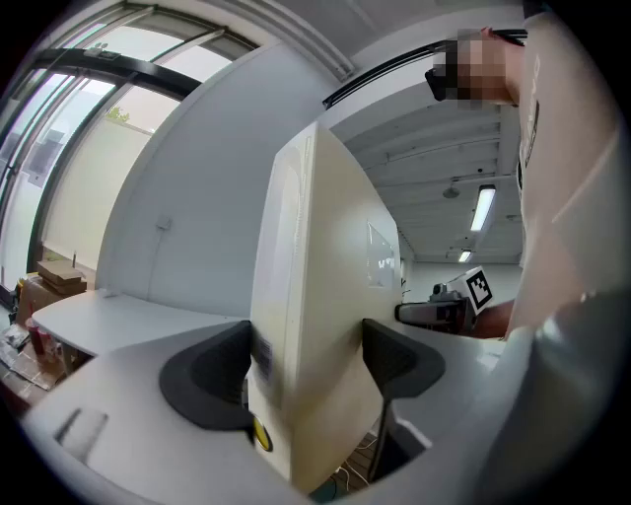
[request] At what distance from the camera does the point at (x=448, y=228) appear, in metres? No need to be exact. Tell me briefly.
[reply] 2.7 m from the camera.
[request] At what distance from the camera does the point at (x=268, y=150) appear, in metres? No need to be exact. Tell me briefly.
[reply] 1.2 m from the camera.
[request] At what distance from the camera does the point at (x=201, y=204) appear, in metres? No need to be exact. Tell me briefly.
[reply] 0.8 m from the camera.
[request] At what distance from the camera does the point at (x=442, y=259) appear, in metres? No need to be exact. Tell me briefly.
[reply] 4.1 m from the camera.
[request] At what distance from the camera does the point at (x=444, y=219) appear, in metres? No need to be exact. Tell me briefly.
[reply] 2.4 m from the camera.
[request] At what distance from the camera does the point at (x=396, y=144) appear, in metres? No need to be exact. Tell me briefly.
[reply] 1.3 m from the camera.
